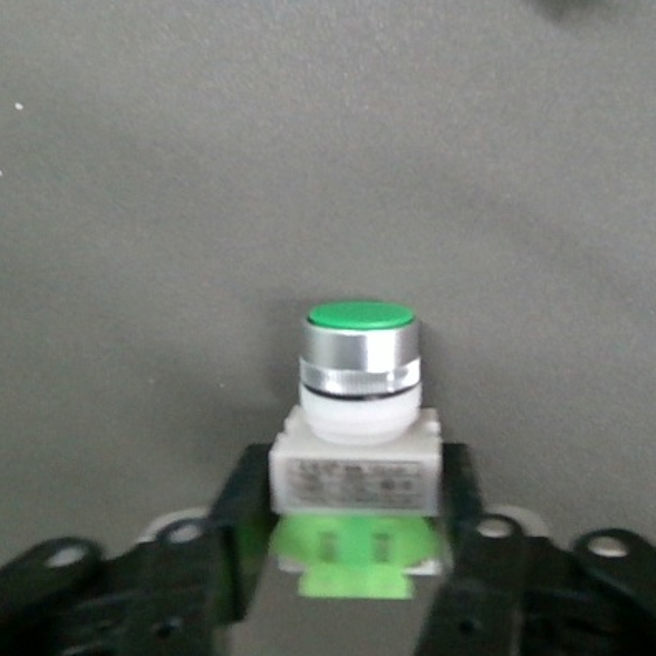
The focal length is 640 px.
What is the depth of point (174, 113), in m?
0.157
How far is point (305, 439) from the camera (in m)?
0.141
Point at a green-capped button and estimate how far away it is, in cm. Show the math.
Location: (355, 315)
Opposite edges: (308, 316), (413, 316)
Size in the image = 413 − 308 = 105 px
True size ≈ 2.4 cm
Depth = focal length × true size / size in the image = 640 × 2.4 / 105 = 14.6 cm
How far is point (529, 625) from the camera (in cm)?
10.1
